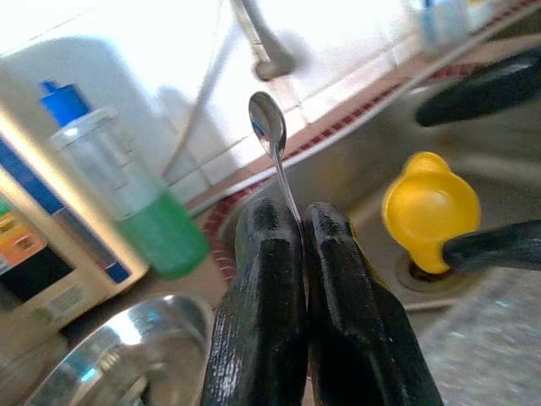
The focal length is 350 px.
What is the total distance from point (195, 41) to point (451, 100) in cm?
39.3

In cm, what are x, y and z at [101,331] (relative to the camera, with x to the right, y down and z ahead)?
(-14.0, 10.4, 27.4)

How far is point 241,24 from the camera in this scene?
1.583 feet

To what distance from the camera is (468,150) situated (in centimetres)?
50.7

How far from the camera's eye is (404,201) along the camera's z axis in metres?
0.438

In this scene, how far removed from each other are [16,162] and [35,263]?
0.294ft

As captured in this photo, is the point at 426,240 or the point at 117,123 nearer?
the point at 117,123

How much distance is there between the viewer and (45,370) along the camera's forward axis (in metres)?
0.281

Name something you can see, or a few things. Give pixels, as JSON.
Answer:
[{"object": "spoon", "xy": [270, 128]}]

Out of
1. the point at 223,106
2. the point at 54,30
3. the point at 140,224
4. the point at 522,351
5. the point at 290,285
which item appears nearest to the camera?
the point at 290,285

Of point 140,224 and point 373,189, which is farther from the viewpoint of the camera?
point 373,189

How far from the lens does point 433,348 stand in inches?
6.00

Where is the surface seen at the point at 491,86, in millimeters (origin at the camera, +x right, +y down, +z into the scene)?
(104, -56, 161)

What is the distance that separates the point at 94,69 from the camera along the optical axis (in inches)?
17.00

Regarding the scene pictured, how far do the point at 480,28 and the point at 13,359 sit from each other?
0.733 m

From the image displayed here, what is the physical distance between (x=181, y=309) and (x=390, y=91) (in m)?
0.435

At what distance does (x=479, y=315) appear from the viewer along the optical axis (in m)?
0.155

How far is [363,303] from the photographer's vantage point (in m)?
0.060
